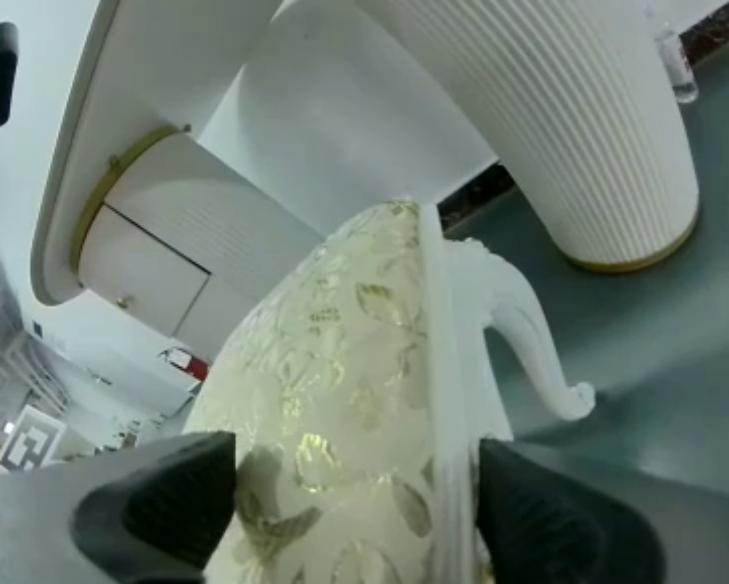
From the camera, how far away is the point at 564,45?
219 mm

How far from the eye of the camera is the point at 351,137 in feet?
2.510

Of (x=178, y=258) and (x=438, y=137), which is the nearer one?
(x=178, y=258)

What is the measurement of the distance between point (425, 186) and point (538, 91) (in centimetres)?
58.2

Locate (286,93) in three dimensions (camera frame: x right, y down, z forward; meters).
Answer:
(-0.198, -0.513, 0.688)

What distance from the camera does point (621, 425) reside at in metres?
0.323

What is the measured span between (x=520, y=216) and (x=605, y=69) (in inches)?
20.14

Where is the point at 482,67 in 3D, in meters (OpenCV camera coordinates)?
(0.131, -0.245, 0.277)

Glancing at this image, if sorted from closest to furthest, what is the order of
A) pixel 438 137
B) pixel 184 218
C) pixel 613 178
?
pixel 613 178 < pixel 184 218 < pixel 438 137

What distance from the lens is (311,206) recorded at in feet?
3.092

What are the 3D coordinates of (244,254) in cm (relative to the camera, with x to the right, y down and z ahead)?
(-21.7, -6.7, 52.5)

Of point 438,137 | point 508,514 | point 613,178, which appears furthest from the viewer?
point 438,137

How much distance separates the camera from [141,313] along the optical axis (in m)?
0.495

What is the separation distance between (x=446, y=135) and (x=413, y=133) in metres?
0.084

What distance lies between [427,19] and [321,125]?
550mm

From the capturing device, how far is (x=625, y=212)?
0.345 m

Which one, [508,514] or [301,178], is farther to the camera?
[301,178]

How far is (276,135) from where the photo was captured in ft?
2.555

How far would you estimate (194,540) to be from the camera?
0.198 feet

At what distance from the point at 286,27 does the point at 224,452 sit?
840 millimetres

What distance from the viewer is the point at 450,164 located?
2.574 ft

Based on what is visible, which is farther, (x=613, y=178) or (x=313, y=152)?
(x=313, y=152)

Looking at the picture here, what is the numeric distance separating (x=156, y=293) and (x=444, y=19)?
586 millimetres
